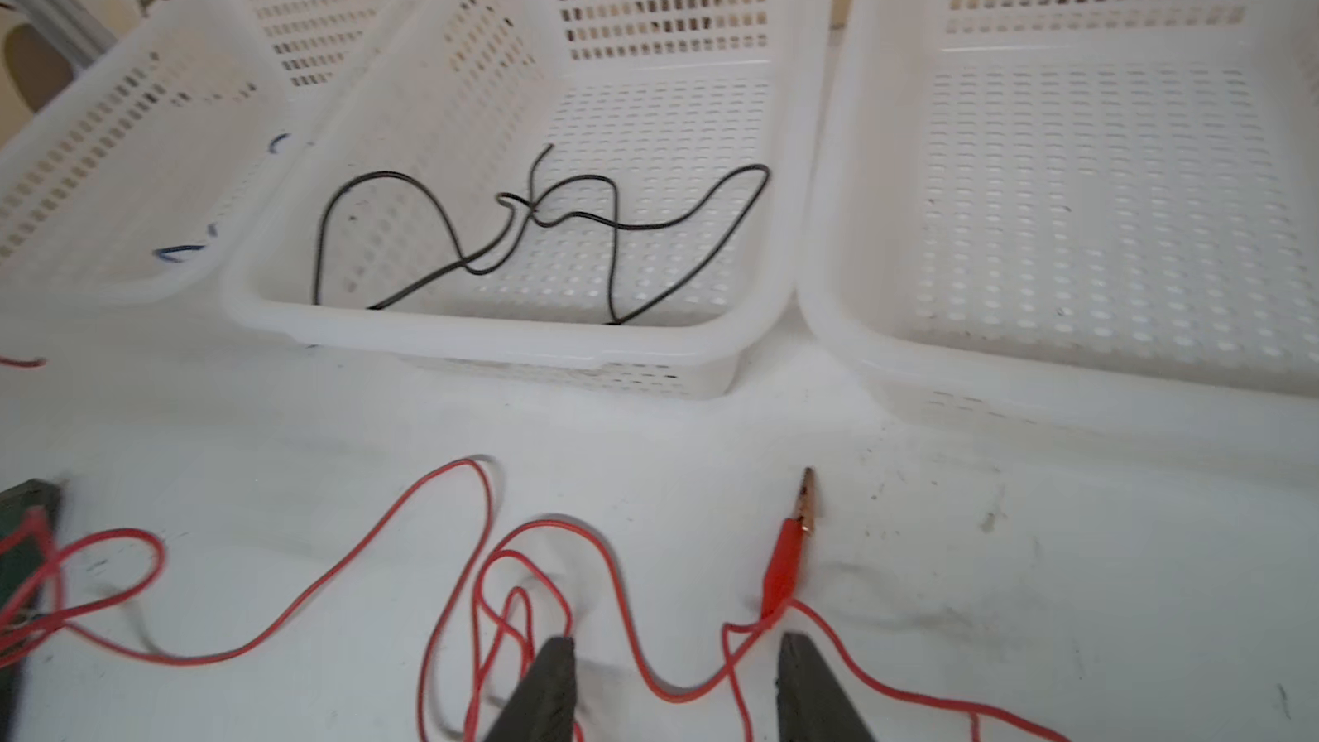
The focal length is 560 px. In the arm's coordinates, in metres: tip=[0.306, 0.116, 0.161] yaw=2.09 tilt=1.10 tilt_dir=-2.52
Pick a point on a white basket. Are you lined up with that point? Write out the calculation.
White basket: at (664, 80)
Going straight down, the gripper lands at: (741, 729)
Gap right in the picture ~ -0.029 m
Gap up in the picture ~ 0.407 m
Picture right, in the arm's axes = (cos(yaw), sin(yaw)) = (cos(2.09), sin(2.09)) = (-0.496, 0.868)
Picture up, in the arm's axes = (-sin(yaw), cos(yaw)) = (-0.868, -0.496)
Move = gap right * picture right + gap up * picture up = -0.029 * (-0.496, 0.868) + 0.407 * (-0.868, -0.496) = (-0.339, -0.227) m
Target = tip + move = (0.306, 0.116) + (-0.339, -0.227) = (-0.033, -0.111) m
Distance to move = sqrt((-0.339)**2 + (-0.227)**2) = 0.408 m
Lined up (within 0.02 m)? 0.408 >= 0.02, so no
